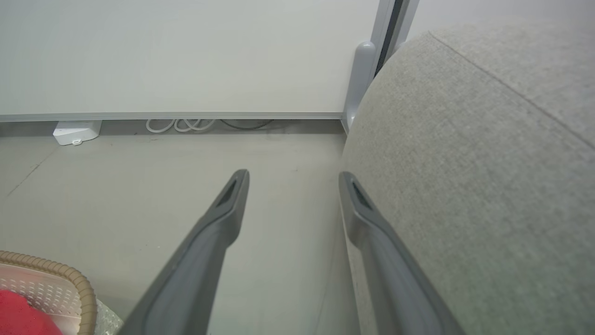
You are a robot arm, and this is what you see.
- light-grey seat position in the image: (x=465, y=162)
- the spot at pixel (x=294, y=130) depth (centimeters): 63.6
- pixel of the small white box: (x=76, y=131)
